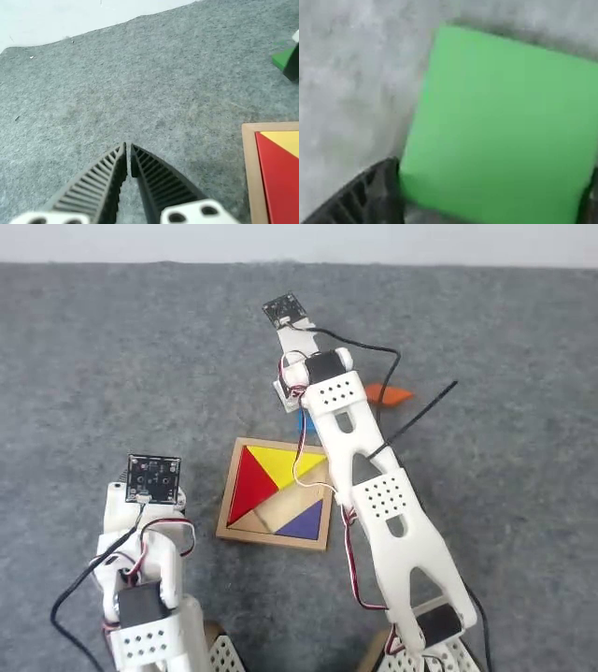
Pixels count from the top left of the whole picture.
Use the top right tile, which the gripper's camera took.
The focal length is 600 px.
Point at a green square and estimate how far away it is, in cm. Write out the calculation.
Location: (509, 139)
Endpoints: (416, 110), (595, 159)
Size in the image = √((595 − 416)² + (159 − 110)²) = 186 px
Physical size ≈ 3.5 cm
Distance from the camera = focal length × physical size ÷ size in the image = 600 × 3.5 ÷ 186 = 11.3 cm
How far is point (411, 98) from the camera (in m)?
0.123
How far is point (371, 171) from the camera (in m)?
0.115
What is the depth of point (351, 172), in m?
0.123
